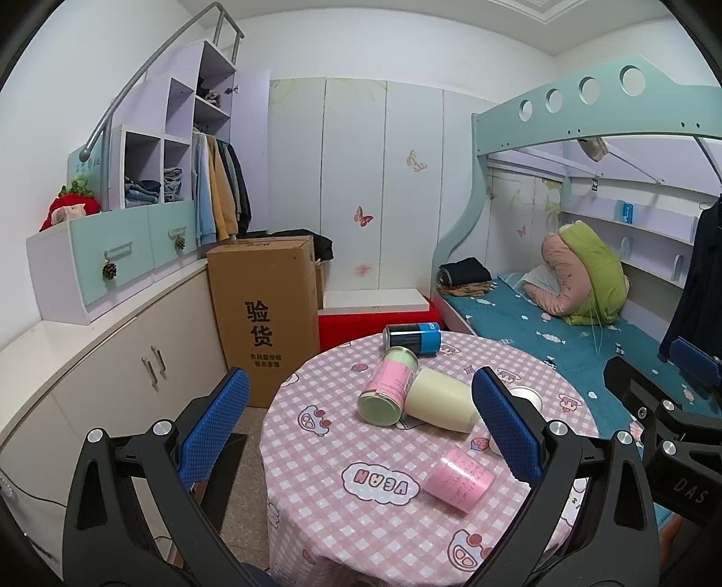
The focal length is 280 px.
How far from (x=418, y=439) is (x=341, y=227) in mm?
1563

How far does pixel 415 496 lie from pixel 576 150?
2468 millimetres

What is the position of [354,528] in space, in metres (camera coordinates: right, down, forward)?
(-0.009, 0.261, 0.220)

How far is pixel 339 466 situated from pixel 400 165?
173.8 cm

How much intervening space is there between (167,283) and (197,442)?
1015 mm

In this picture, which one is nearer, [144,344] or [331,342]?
[144,344]

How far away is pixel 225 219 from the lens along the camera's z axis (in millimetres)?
1217

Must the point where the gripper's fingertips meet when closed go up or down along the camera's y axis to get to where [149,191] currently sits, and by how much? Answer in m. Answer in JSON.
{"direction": "up", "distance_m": 0.410}

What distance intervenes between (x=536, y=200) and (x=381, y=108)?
4.448 ft

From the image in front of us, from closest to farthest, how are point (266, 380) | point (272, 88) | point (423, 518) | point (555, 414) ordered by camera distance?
point (423, 518), point (555, 414), point (266, 380), point (272, 88)

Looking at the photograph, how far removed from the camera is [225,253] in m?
1.044

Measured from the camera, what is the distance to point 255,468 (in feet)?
3.069

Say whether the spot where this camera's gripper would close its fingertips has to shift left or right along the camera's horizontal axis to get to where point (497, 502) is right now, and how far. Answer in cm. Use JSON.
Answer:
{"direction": "right", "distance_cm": 16.5}

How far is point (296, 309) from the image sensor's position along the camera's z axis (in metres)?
1.157

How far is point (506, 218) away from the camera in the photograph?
1.823 metres

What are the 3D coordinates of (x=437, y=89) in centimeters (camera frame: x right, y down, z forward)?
(52.3, -139.5, 149.5)

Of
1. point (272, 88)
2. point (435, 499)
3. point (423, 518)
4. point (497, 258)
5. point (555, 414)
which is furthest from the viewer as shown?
point (497, 258)

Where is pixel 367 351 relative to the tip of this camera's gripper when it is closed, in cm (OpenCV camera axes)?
(1.2, 9.7, 46.0)

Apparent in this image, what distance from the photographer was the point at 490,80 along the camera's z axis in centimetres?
147.4

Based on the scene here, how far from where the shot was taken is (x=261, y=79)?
1.318 meters

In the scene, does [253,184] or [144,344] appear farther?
[253,184]

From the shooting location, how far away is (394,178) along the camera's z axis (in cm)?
169.5

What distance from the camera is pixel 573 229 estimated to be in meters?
1.349

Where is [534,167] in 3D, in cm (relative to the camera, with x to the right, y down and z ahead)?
(131.0, -93.6, 166.0)

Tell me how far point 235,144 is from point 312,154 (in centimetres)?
51.2

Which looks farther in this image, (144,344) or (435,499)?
(144,344)

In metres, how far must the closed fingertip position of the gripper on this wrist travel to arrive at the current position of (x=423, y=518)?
0.254
